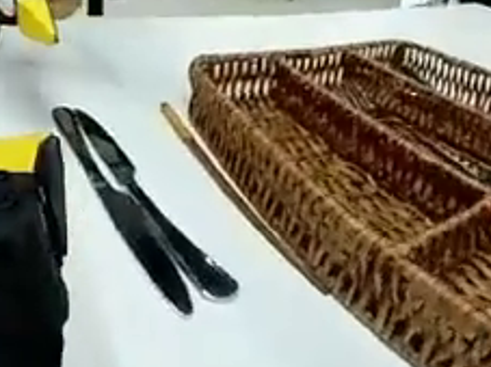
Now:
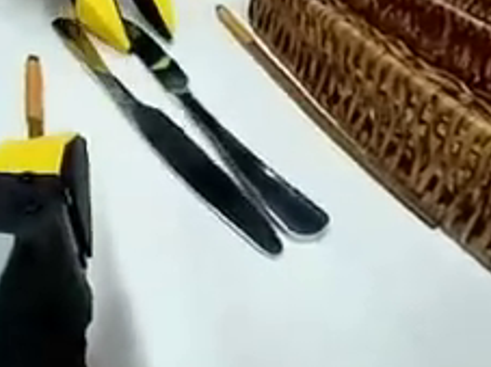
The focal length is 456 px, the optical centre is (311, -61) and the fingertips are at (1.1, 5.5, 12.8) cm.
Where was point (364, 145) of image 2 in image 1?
[275, 227]
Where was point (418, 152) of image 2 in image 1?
[313, 235]
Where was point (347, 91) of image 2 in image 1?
[262, 185]
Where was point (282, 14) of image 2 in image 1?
[214, 117]
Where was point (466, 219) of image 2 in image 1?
[347, 288]
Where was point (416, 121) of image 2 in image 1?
[310, 213]
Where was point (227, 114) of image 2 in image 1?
[163, 200]
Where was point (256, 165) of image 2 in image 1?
[182, 239]
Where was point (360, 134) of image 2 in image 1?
[272, 219]
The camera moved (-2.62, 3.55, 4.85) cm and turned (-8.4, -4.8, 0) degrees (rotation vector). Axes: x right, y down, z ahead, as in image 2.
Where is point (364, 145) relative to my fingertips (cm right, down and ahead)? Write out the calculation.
Same point in image 1: (275, 227)
Lens distortion: too large to triangulate
Depth: about 19.9 cm
Right of the camera: about 2.5 cm
Down from the camera: about 9.8 cm
From the fingertips = (right, down, depth) - fingertips = (2.5, 9.8, 19.9) - (1.1, 5.5, 12.8) = (1.4, 4.3, 7.1) cm
Between the fingers? no
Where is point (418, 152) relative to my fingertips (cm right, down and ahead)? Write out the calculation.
Same point in image 1: (313, 235)
Lens distortion: too large to triangulate
Depth: about 16.6 cm
Right of the camera: about 4.3 cm
Down from the camera: about 8.6 cm
From the fingertips = (right, down, depth) - fingertips = (4.3, 8.6, 16.6) - (1.1, 5.5, 12.8) = (3.2, 3.1, 3.8) cm
Between the fingers? no
